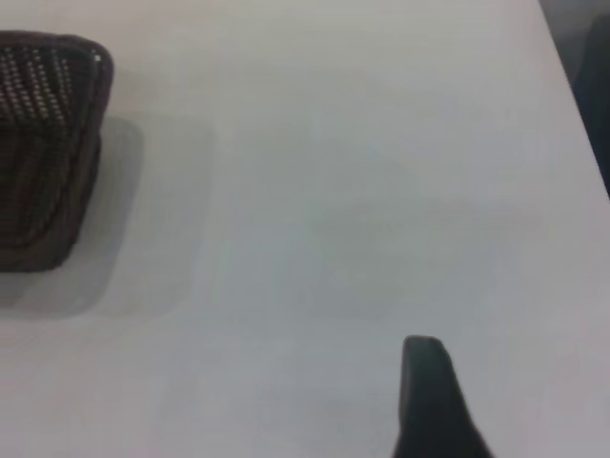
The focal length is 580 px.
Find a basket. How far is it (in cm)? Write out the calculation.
Position in the image: (55, 76)
Opposite edges: (56, 35), (56, 265)
Size in the image = 265 - 35 = 230 px
Real size ≈ 17.7 cm
Depth = focal length * real size / size in the image = 580 * 17.7 / 230 = 44.6 cm
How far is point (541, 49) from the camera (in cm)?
61.4
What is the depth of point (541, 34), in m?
0.626
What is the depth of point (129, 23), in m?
0.608
